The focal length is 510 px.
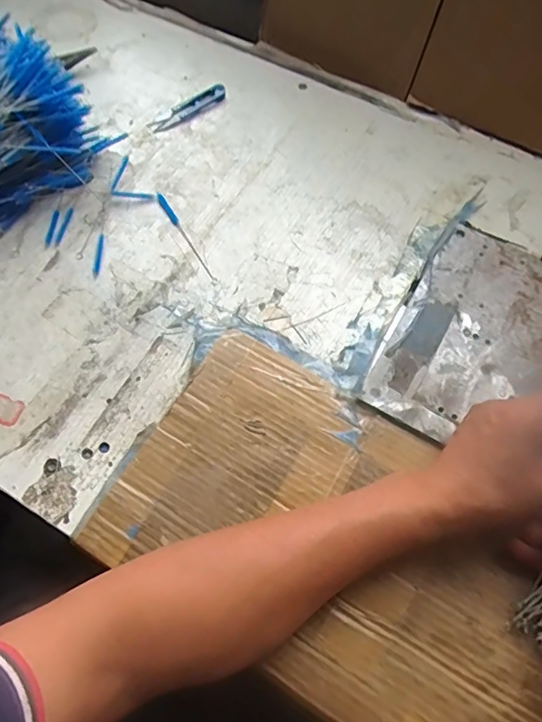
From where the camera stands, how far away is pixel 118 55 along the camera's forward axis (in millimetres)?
643

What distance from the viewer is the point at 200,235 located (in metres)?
0.519

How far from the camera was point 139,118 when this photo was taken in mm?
596

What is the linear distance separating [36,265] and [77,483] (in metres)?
0.228

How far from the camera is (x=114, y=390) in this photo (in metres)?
0.443

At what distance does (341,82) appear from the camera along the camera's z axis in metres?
0.635

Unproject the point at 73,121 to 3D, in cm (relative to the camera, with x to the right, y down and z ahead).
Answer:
(-20.5, -24.8, 51.3)

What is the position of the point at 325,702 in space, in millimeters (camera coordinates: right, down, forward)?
(37, 232, 351)

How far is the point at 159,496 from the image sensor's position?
40.5cm

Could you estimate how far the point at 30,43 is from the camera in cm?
47.6

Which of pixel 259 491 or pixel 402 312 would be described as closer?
pixel 259 491

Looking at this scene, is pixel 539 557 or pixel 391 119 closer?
pixel 539 557

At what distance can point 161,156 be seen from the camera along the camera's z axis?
57.5cm

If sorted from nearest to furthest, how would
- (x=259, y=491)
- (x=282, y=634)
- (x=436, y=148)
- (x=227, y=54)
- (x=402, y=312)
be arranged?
(x=282, y=634), (x=259, y=491), (x=402, y=312), (x=436, y=148), (x=227, y=54)

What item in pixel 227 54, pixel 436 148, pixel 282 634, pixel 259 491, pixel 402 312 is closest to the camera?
pixel 282 634

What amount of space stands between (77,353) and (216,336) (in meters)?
0.127

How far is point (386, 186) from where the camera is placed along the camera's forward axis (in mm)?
564

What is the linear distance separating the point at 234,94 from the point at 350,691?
623mm

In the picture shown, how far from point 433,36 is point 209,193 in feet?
1.034

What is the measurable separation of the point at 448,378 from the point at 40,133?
1.485 ft

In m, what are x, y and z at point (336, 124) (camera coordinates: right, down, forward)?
(0.077, -0.281, 0.598)

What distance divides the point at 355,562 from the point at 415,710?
0.108m

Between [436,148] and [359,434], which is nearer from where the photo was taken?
[359,434]
